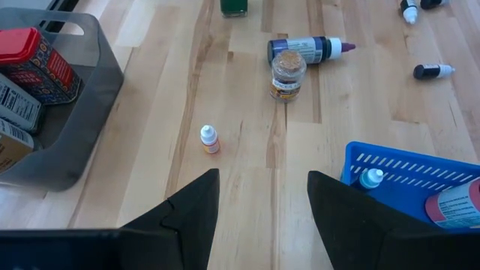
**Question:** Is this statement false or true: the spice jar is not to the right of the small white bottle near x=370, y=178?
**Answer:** true

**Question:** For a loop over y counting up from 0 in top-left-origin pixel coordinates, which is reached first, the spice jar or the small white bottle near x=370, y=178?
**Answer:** the spice jar

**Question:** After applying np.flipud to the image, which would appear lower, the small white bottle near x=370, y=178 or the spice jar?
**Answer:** the spice jar

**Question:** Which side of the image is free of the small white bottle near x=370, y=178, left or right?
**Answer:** left

